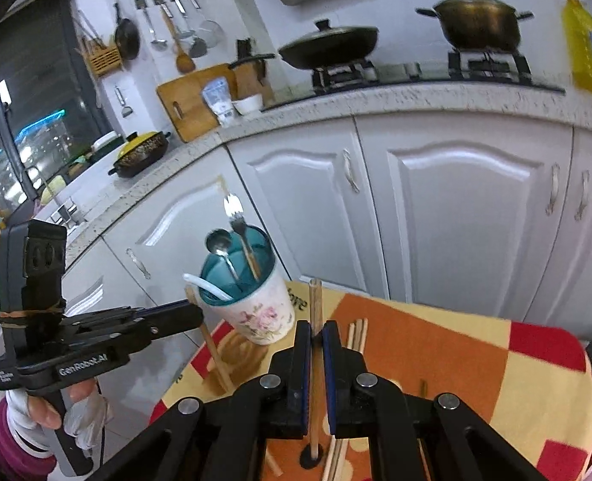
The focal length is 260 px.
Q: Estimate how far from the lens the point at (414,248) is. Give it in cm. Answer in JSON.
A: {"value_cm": 62.4}
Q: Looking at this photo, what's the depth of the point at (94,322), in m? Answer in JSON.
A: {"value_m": 0.156}
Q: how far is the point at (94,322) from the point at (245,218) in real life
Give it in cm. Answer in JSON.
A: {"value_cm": 75.6}
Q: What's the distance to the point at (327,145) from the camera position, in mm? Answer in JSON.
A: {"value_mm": 578}
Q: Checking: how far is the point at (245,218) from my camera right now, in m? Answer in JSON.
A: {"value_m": 0.900}
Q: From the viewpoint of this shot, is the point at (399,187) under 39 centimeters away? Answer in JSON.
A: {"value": false}
